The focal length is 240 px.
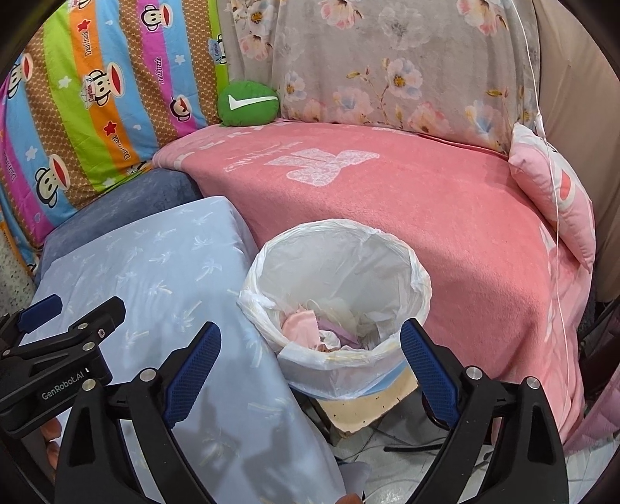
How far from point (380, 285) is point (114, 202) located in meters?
0.980

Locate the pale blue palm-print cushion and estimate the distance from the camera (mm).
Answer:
(163, 271), 353 mm

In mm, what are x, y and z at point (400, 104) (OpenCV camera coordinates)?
(352, -618, 758)

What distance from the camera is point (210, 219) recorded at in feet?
1.547

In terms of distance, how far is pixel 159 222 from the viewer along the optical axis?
1.581 feet

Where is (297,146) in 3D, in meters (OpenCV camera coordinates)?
(-0.046, -0.358, 0.691)

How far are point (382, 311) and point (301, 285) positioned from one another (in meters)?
0.160

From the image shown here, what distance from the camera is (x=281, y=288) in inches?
15.93

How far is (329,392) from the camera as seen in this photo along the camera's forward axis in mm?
259

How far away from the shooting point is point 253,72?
1018 millimetres

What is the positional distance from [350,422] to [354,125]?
1052 mm

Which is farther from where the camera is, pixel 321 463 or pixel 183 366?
pixel 321 463

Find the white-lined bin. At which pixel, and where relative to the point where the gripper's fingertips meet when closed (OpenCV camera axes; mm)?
(421,289), offset (139, 0, 156)

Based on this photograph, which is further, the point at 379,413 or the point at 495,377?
the point at 379,413

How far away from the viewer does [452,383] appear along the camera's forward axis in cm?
6.4

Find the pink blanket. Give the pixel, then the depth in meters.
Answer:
(446, 217), 0.360 meters

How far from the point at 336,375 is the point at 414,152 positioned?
647 mm

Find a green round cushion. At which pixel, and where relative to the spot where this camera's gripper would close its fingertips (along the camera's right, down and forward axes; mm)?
(246, 103), offset (-351, -882, 926)

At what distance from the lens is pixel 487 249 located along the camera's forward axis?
0.969ft

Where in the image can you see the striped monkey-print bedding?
[97,97]

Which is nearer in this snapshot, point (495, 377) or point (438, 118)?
point (495, 377)

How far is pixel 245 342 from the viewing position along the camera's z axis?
252 mm
